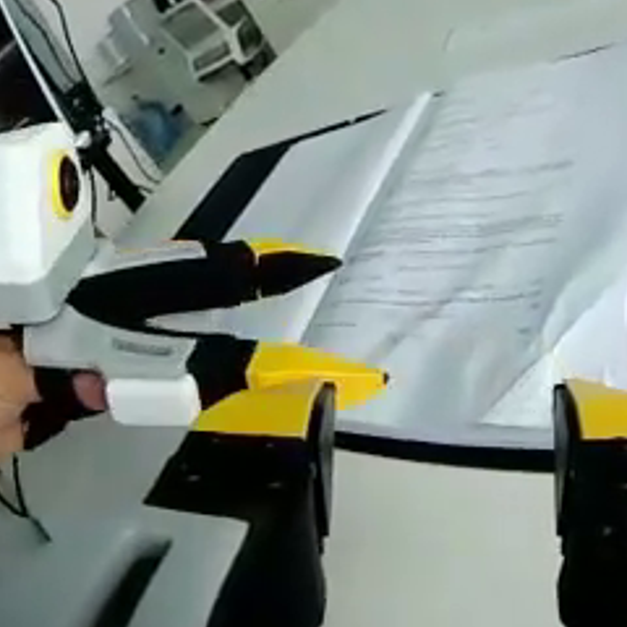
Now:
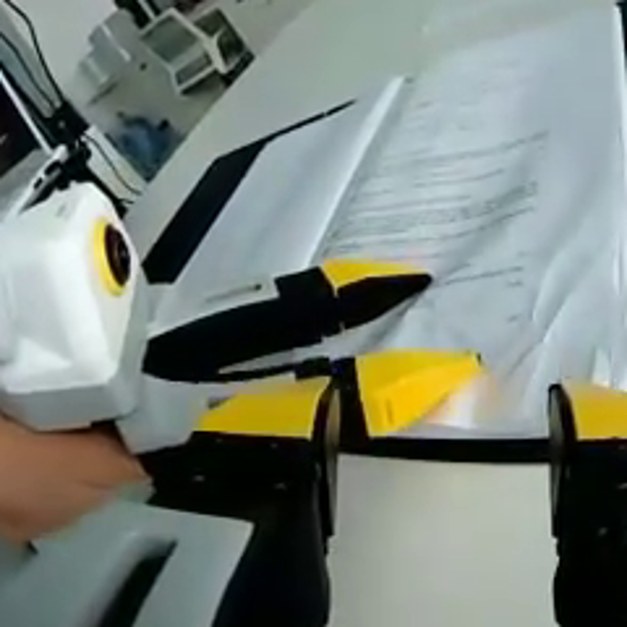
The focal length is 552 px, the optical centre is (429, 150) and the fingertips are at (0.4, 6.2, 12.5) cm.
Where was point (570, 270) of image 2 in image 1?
[584, 293]
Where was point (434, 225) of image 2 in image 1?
[456, 239]
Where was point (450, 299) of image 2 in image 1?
[467, 313]
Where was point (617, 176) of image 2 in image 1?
out of view
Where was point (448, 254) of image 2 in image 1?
[467, 267]
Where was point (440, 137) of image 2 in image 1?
[465, 155]
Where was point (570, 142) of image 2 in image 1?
[591, 171]
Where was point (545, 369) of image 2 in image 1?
[553, 379]
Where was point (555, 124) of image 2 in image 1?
[577, 152]
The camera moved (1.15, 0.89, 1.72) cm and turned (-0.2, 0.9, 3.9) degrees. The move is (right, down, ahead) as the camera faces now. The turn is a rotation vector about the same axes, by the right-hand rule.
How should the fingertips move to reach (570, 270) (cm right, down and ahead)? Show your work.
Match in image 1: (584, 293)
Lens distortion: too large to triangulate
Depth ≈ 20.7 cm
Right of the camera ≈ 5.5 cm
Down from the camera ≈ 4.7 cm
Offset = (right, down, depth) - fingertips = (5.5, 4.7, 20.7) - (0.4, 6.2, 12.5) = (5.1, -1.5, 8.2) cm
Between the fingers? no
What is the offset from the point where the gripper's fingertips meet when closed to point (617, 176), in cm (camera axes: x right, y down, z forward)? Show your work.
Match in image 1: out of view, so can't triangulate
Depth ≈ 23.9 cm
Right of the camera ≈ 8.5 cm
Down from the camera ≈ 1.2 cm
Offset = (right, down, depth) - fingertips = (8.5, 1.2, 23.9) - (0.4, 6.2, 12.5) = (8.1, -5.0, 11.4) cm
Between the fingers? no
